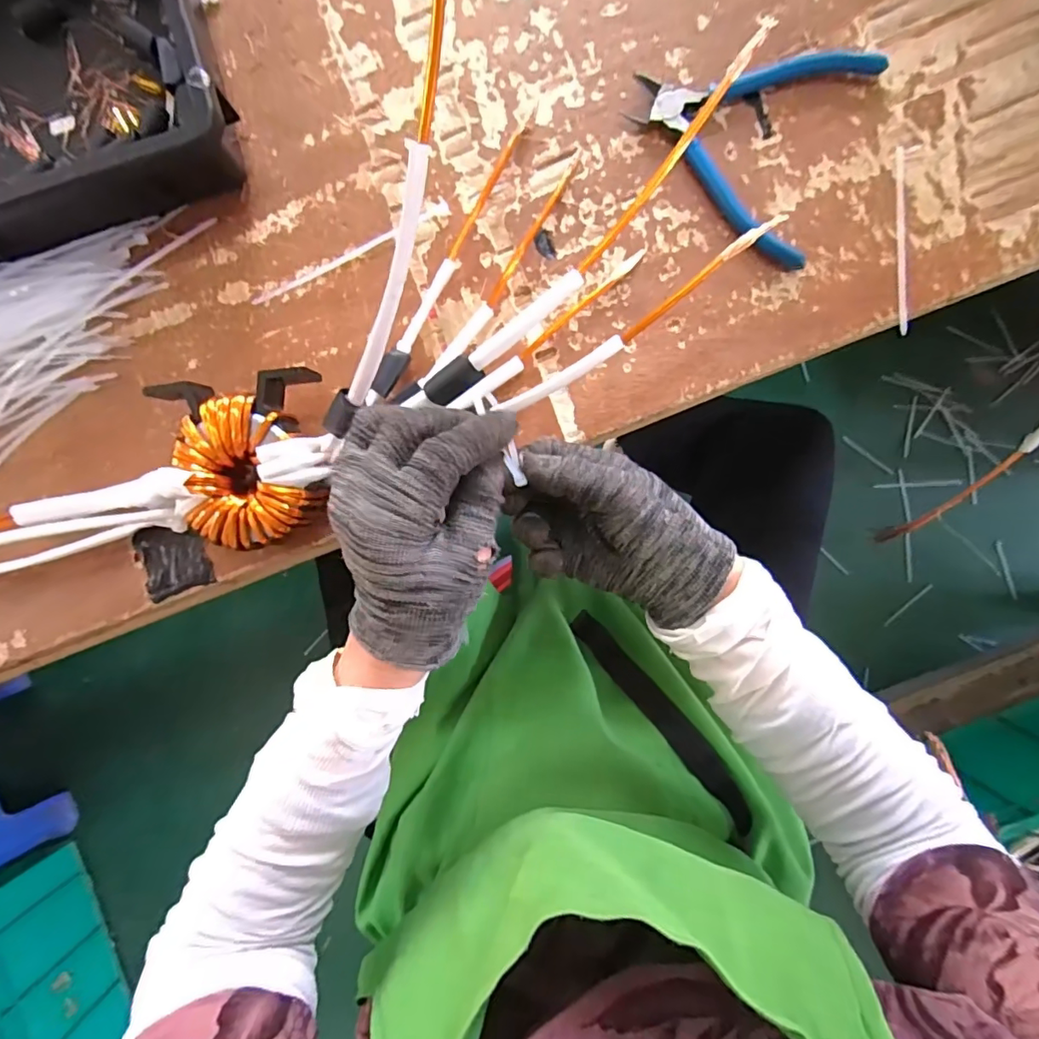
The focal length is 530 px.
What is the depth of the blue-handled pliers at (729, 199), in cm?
32.9
